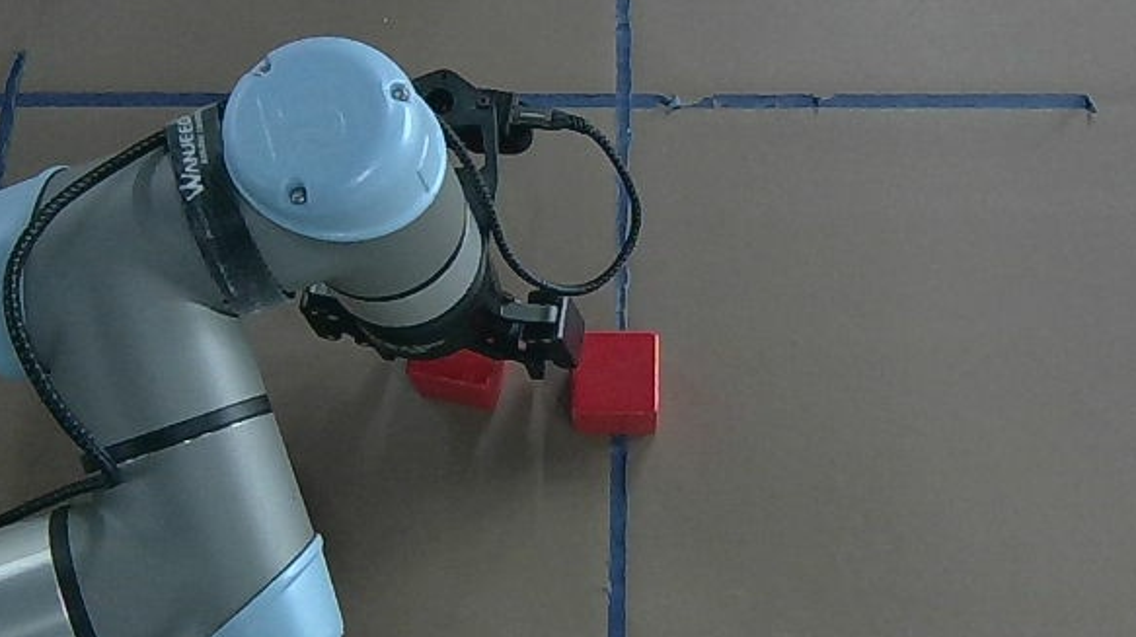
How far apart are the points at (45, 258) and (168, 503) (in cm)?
10.3
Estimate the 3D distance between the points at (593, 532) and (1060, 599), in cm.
27.3
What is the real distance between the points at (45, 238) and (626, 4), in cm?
49.5
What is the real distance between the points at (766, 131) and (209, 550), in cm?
49.0
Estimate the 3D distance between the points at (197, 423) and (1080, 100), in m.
0.62
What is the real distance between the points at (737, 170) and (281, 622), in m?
0.46
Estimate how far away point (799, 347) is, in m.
0.84
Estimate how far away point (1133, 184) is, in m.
0.88
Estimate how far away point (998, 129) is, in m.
0.89
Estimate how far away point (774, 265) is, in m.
0.86
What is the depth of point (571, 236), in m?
0.86
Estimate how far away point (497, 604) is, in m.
0.78
